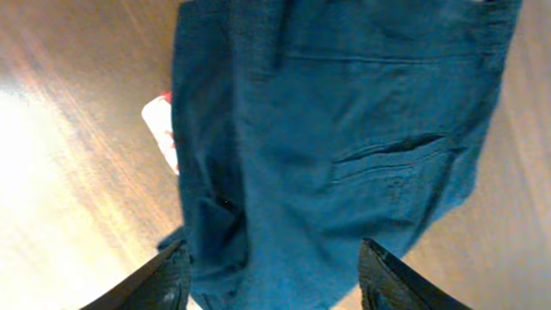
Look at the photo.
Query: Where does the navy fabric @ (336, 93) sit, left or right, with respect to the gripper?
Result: Right!
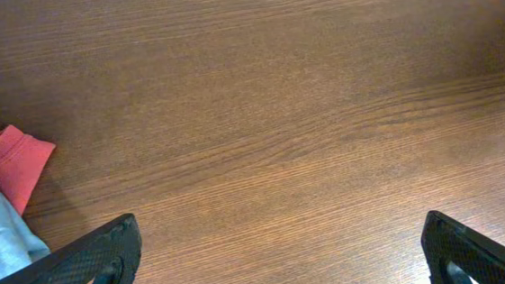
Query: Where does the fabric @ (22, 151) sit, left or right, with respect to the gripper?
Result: Left!
